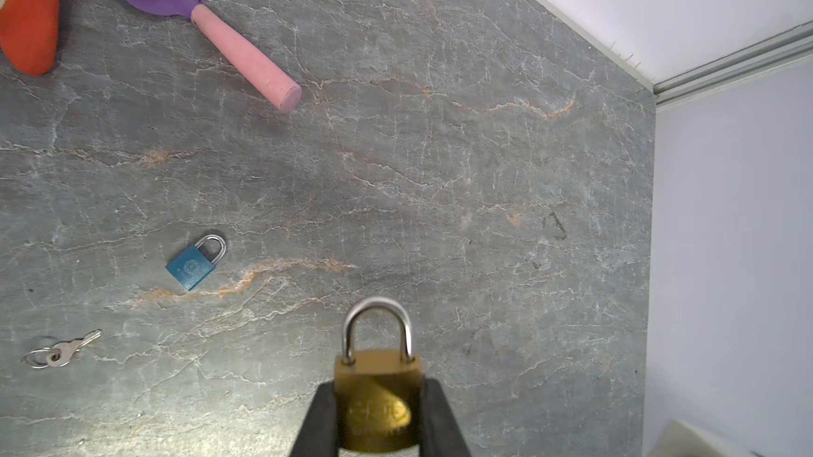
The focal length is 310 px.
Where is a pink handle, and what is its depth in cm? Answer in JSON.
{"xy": [243, 56], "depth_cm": 25.3}
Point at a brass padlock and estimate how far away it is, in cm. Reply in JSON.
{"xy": [378, 407], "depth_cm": 8.0}
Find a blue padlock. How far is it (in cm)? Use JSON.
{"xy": [194, 265], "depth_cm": 24.1}
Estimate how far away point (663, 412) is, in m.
0.469
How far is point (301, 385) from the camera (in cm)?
27.5
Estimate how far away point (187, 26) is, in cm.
26.2
